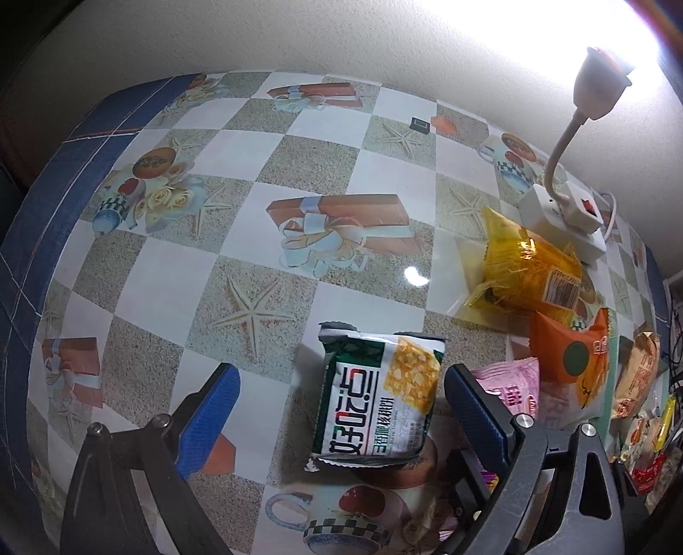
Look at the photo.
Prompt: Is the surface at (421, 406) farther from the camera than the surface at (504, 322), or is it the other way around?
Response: the surface at (504, 322)

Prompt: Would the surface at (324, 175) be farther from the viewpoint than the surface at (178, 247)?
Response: yes

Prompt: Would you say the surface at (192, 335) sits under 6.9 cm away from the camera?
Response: no

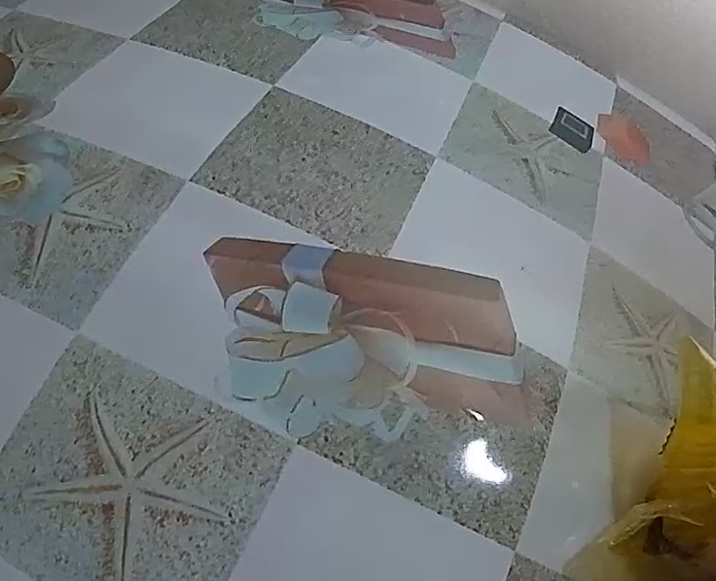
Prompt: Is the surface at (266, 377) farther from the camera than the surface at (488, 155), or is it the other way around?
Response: the surface at (488, 155)

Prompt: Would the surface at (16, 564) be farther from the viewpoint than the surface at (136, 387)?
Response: no

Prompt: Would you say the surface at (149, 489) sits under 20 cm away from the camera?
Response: yes

